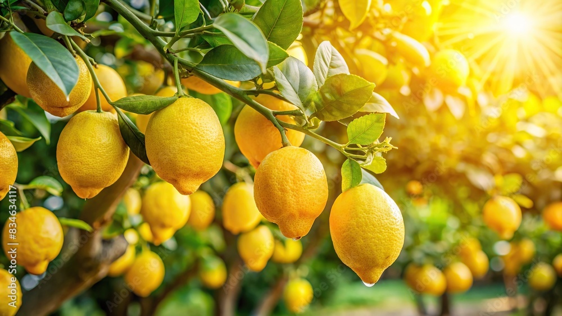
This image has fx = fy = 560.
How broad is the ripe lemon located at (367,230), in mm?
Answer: roughly 67 mm
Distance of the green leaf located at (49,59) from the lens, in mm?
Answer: I'd estimate 466 mm.
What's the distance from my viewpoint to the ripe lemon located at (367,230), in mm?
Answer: Roughly 518 mm from the viewpoint.
